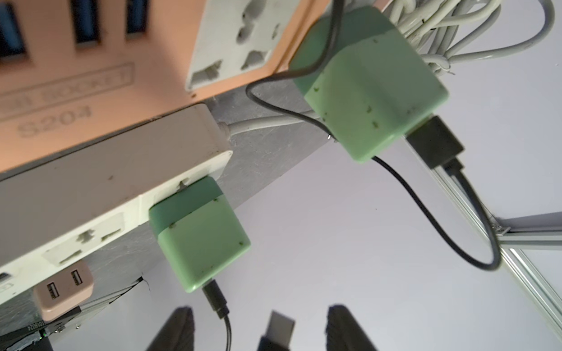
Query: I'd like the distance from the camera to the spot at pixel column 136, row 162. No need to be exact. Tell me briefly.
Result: Estimated at 0.14m.
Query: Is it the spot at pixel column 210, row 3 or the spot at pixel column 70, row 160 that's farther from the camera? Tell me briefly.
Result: The spot at pixel column 70, row 160 lies farther out.
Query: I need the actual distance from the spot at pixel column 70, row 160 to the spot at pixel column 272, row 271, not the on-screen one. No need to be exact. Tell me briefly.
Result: I'd say 0.64m.
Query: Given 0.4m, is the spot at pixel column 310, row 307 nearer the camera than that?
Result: no
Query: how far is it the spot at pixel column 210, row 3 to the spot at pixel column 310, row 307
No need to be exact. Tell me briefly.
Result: Best guess: 0.73m.
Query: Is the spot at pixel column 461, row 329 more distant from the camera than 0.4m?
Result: yes
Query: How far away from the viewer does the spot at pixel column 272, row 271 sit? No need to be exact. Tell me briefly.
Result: 0.72m.
